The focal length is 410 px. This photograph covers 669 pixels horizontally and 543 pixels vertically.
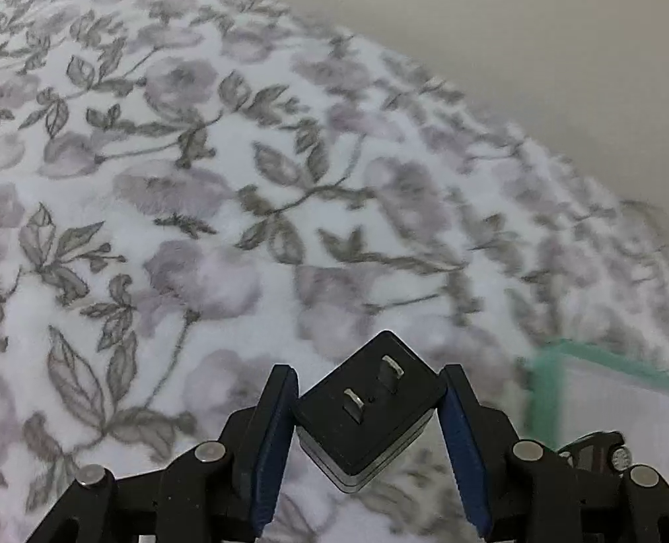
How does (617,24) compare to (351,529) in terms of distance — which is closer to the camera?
(351,529)

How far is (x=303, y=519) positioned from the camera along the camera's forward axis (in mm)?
173

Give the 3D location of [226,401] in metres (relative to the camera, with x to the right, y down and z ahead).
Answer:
(-0.055, 0.065, 0.192)

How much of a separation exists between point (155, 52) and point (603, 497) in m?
0.41

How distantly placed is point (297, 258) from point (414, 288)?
0.248ft

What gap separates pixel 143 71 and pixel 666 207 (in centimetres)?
60.6

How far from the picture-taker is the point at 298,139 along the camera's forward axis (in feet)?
0.95

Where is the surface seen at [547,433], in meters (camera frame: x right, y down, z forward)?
(0.125, 0.097, 0.203)

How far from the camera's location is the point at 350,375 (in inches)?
4.33

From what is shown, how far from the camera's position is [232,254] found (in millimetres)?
230

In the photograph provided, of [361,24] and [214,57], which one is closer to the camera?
[214,57]

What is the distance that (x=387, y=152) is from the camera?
0.31 metres

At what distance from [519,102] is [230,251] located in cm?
36.0

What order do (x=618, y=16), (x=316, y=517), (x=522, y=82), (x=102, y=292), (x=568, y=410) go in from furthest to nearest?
1. (x=522, y=82)
2. (x=618, y=16)
3. (x=568, y=410)
4. (x=102, y=292)
5. (x=316, y=517)

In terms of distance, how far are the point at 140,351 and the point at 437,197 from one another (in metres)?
0.23

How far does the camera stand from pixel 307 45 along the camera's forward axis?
0.36 metres

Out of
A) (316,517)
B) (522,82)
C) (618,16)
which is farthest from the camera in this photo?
(522,82)

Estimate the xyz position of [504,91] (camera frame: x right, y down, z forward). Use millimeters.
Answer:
(186, -202, 392)

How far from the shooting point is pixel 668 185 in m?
0.37

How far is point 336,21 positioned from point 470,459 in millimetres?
466

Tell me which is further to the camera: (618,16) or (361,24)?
(361,24)

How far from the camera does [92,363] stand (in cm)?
18.0

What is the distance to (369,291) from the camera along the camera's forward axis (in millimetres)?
243
